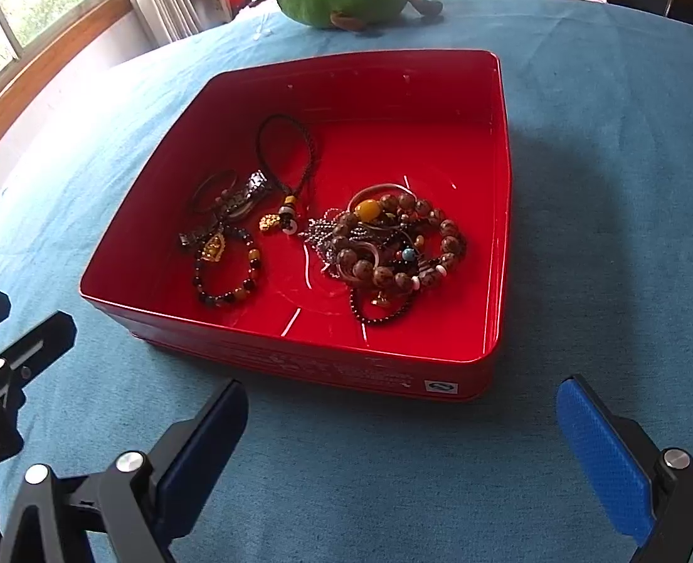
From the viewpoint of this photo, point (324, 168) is 297 mm away.
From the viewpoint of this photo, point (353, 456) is 188 mm away.
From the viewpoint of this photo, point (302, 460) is 193 mm away.
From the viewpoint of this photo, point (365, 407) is 200 mm away.
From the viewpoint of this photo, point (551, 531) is 142 mm away.
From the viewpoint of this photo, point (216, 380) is 228 mm away.
